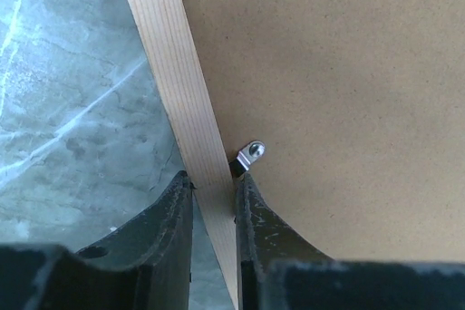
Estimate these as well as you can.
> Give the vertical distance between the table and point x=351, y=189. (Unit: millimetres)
~0 millimeters
